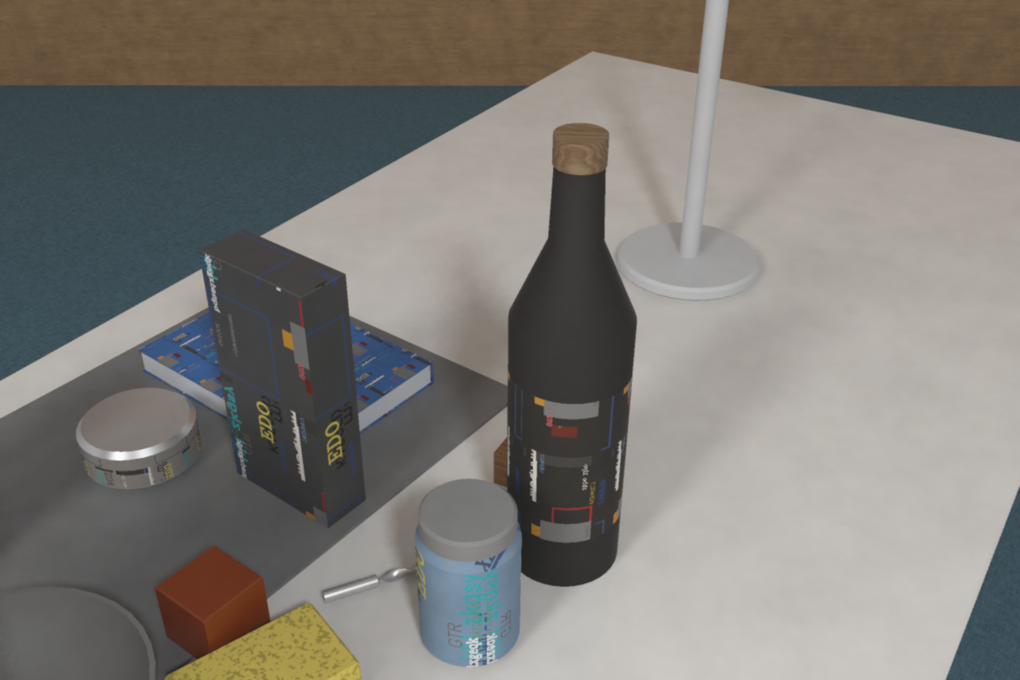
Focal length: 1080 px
1. What is the true 3D distance from the bottle located at (570,377) to the jar located at (468,572), in centimetres?
12.3
2. The jar located at (468,572) is how far from the camera, in centimetres?
60.1
3. How far does the can located at (139,438) lie from the point of view of this shot, in centimetres?
77.2
